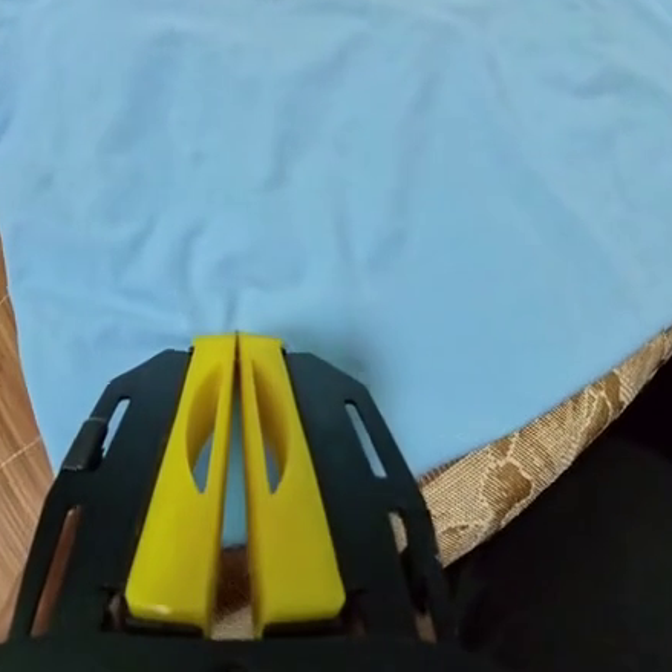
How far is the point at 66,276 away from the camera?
16.6cm

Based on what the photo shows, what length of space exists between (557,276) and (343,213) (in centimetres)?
10.9

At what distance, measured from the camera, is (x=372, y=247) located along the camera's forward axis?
7.37 inches

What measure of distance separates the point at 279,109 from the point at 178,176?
5.8 cm

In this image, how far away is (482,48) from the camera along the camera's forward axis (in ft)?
0.705

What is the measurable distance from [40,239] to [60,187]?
0.089 ft

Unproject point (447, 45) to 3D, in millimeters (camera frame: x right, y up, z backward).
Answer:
(70, 159, -210)

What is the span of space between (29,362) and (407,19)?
268 millimetres

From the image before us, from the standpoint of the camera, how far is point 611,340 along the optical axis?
0.202 meters

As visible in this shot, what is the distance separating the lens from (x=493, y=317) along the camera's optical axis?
7.59 inches

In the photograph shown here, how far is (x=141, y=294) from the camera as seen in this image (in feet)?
0.558

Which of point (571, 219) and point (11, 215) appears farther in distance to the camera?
point (571, 219)

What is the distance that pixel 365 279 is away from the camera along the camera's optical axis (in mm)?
185

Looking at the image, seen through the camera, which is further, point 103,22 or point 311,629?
point 103,22

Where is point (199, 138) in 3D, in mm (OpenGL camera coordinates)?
(-59, 92, -179)

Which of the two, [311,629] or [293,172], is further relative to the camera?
[293,172]

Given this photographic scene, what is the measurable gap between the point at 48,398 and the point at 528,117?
11.09 inches

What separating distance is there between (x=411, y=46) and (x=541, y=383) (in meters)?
0.181

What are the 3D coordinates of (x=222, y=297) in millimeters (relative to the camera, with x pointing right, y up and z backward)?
(-47, 16, -175)

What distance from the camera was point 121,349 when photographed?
0.167 m

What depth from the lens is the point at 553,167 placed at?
210 millimetres
